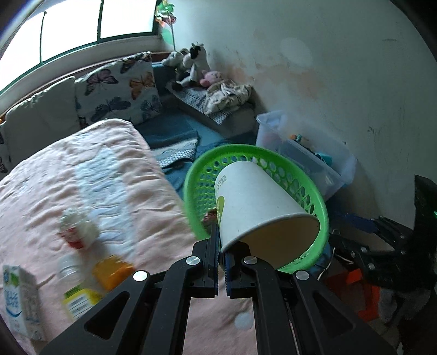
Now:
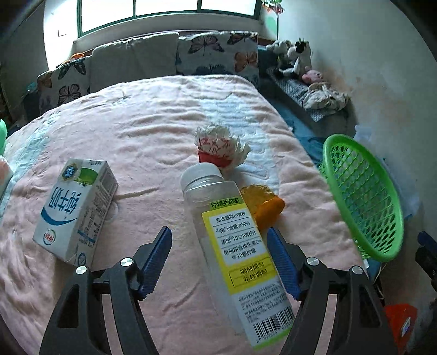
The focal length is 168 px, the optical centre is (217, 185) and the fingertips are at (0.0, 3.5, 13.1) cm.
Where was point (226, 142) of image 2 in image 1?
[71, 232]
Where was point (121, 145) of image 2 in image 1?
[28, 239]
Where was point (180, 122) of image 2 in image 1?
[60, 202]
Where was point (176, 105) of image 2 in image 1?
[57, 182]
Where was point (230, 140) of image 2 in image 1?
[75, 227]
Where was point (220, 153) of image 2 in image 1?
[74, 240]
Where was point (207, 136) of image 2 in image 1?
[61, 229]
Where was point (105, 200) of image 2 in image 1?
[31, 291]
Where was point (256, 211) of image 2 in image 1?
[107, 284]
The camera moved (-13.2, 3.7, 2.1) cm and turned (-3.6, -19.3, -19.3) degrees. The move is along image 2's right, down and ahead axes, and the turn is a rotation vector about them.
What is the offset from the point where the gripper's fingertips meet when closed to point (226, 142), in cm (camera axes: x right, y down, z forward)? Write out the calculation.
Same point in image 1: (71, 232)
Lens distortion: too large to triangulate
Depth: about 16.9 cm
Right of the camera = (x - centre x) * depth / focal length = (226 - 217) * 16.9 / 168 = 0.9 cm
Down from the camera = (y - centre y) * depth / focal length = (142 - 185) * 16.9 / 168 = -4.3 cm
Offset = (right, down, depth) - fingertips = (0.9, -4.3, 16.9) - (0.0, 3.5, 13.1) = (0.9, -7.8, 3.8) cm
Is that point where the fingertips would close? no
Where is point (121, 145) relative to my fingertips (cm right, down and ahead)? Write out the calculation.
Same point in image 1: (28, 239)
Lens distortion: significant, but it mostly cancels in the depth
Corrected for the turn = (28, 239) rotated by (3.6, 19.3, 19.3) degrees = (120, 175)
Shift in y = 175 - 145 = 30 px
Pixels from centre = 175 - 185 = -10 px
Depth = (focal length * move down - pixels from centre * move ahead) / shift = (168 * 3.7 - (-10) * 2.1) / 30 = (621.6 - (-21)) / 30 = 642.6 / 30 = 21.4 cm
Right of the camera: about -14.2 cm
Down from the camera: about -5.9 cm
Offset = (right, down, depth) - fingertips = (-14.2, -5.9, 21.4) - (0.0, 3.5, 13.1) = (-14.2, -9.4, 8.3) cm
Is that point where the fingertips would close? no
